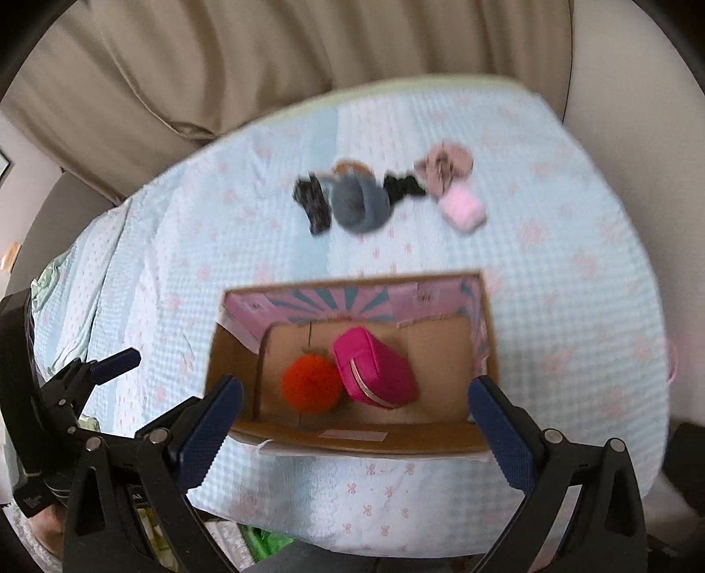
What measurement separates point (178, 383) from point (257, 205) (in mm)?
392

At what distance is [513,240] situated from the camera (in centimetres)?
33.8

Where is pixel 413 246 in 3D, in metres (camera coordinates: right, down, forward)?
(0.089, -0.080, 0.382)

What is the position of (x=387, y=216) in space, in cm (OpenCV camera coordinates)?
(5.5, -13.1, 40.4)

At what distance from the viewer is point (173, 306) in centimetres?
49.5

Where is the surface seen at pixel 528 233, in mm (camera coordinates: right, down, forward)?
(263, -100, 333)

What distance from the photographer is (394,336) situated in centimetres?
33.3

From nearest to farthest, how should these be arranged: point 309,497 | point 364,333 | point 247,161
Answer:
point 364,333
point 309,497
point 247,161

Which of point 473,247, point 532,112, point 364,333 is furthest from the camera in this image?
point 532,112

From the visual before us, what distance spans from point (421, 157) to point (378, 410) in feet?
1.424

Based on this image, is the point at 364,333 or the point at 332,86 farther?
the point at 332,86

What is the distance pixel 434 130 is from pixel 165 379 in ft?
2.464

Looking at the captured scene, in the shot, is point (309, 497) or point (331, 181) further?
point (331, 181)

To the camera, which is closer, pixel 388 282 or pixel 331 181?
pixel 388 282

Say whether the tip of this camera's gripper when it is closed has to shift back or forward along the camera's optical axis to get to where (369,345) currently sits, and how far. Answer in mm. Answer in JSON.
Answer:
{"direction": "forward", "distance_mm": 113}

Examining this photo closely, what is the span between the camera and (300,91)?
0.668m

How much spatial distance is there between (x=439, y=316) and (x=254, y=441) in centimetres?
25.7

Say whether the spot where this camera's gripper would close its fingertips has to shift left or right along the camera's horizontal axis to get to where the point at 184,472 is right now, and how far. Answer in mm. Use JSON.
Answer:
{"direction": "left", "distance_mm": 51}

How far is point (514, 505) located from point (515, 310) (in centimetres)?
25.4

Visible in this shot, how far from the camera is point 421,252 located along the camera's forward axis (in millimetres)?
375

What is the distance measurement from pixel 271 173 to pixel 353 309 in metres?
0.418

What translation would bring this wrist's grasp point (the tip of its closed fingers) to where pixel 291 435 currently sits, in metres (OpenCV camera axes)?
(-0.061, 0.094, 0.106)

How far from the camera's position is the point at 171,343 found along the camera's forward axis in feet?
1.505

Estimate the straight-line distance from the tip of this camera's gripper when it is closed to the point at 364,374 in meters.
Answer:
0.104

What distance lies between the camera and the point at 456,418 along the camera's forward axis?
27.4 cm

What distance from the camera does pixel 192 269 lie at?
1.692ft

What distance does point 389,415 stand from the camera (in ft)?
0.979
